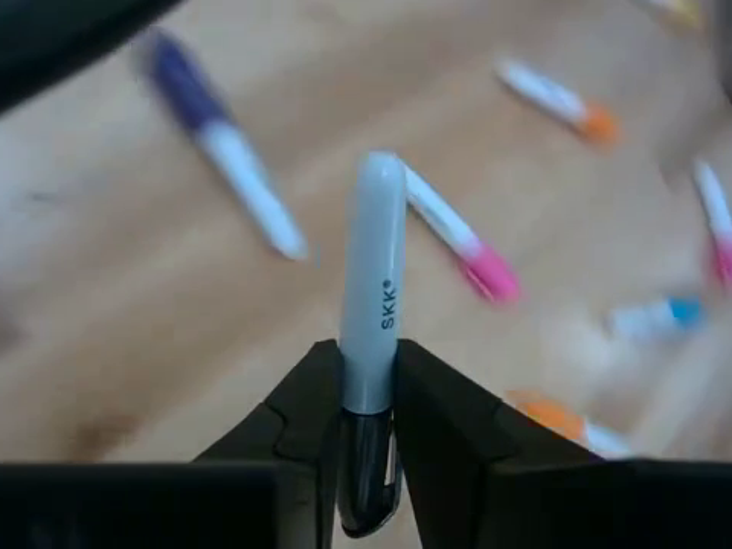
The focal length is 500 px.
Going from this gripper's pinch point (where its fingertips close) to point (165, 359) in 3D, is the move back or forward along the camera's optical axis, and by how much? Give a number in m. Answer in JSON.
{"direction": "forward", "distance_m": 0.049}

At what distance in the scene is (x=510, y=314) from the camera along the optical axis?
24.9cm

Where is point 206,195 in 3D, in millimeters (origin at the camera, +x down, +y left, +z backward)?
(-28, 57, -171)

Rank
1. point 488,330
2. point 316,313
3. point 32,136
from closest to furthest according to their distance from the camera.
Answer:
1. point 32,136
2. point 316,313
3. point 488,330

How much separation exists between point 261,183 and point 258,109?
1.24 inches

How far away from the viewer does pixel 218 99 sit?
17.2 cm

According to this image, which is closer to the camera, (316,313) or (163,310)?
(163,310)

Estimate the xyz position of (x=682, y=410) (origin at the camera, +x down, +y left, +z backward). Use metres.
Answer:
(0.086, -0.199, -0.326)

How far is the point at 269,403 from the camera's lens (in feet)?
0.242

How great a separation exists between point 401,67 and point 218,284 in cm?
12.8

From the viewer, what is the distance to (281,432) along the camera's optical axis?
0.064 meters

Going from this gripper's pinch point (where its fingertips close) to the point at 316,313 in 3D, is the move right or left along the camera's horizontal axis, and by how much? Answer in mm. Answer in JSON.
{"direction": "left", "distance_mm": 20}

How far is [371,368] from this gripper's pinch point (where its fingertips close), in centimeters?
1.6

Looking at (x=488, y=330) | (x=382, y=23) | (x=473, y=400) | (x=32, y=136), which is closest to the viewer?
(x=473, y=400)

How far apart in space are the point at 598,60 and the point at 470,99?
0.373ft

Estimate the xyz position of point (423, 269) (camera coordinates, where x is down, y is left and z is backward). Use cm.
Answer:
(-0.2, -2.5, -22.1)

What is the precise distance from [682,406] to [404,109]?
0.861 ft

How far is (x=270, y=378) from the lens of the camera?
7.06 inches

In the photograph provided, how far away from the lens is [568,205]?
27.9cm

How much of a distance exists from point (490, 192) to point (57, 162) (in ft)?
0.613

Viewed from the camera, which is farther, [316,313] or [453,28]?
[453,28]

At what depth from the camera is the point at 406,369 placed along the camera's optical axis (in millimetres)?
91

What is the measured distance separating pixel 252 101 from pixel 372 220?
0.370 feet

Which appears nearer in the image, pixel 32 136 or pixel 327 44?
pixel 32 136

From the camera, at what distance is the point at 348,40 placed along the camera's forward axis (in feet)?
0.685

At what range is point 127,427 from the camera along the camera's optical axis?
151 mm

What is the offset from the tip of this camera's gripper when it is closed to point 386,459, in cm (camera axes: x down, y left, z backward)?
(1.6, -0.3, 1.2)
